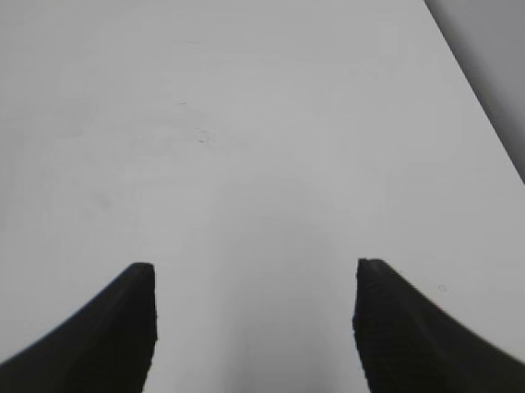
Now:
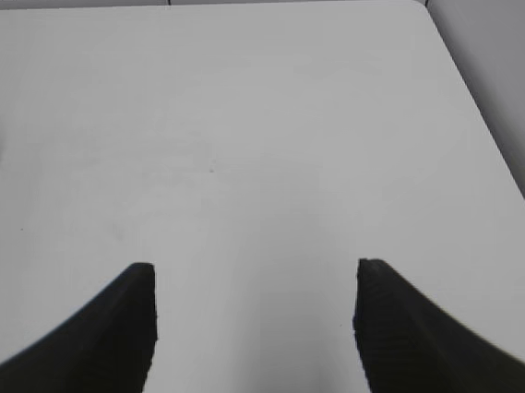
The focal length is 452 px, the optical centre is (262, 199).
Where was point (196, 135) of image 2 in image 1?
[186, 108]
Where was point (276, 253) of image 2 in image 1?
[269, 222]
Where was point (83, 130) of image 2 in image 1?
[71, 103]
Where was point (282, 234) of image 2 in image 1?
[275, 204]
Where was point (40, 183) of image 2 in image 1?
[26, 154]
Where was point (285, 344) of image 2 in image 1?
[278, 310]
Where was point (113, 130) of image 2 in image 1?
[102, 103]
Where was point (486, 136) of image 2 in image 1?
[480, 110]
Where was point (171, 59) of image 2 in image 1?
[161, 36]
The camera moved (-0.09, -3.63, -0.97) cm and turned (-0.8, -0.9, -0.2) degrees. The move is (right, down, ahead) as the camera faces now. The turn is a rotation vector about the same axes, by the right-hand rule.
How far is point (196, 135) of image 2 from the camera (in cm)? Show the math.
Match in image 1: (186, 108)
Lens distortion: small
Without the rotation = (186, 108) rotated by (0.8, 0.9, 0.2) degrees = (193, 101)
Disparity in y = 101 - 135 = -34 px
Pixels from centre = 101 - 199 = -98 px
Depth = (focal length * move down - pixels from centre * move ahead) / disparity = (452 * (-3.63) - (-98) * (-0.97)) / (-34) = (-1640.76 - 95.06) / (-34) = -1735.82 / (-34) = 51.1 cm
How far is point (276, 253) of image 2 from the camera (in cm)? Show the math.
Match in image 1: (269, 222)
Lens distortion: small
Without the rotation = (269, 222) rotated by (0.8, 0.9, 0.2) degrees = (276, 216)
Disparity in y = 216 - 253 = -37 px
Pixels from centre = 216 - 199 = 17 px
Depth = (focal length * move down - pixels from centre * move ahead) / disparity = (452 * (-3.63) - 17 * (-0.97)) / (-37) = (-1640.76 - (-16.49)) / (-37) = -1624.27 / (-37) = 43.9 cm
